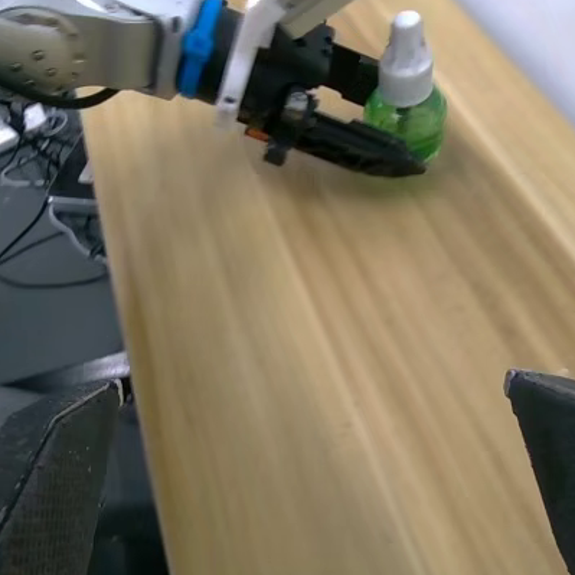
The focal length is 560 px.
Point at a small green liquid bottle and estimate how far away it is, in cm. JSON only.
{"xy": [407, 105], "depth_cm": 31.0}
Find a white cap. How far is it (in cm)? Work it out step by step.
Location: (407, 65)
Edge pixels: (381, 59), (431, 59)
Span in pixels = 431 - 381 = 50 px
Real span ≈ 2.6 cm
Distance from the camera = focal length × real span / span in pixels = 560 × 2.6 / 50 = 29.1 cm
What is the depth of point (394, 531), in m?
0.24
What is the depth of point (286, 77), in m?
0.29
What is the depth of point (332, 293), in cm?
30.3
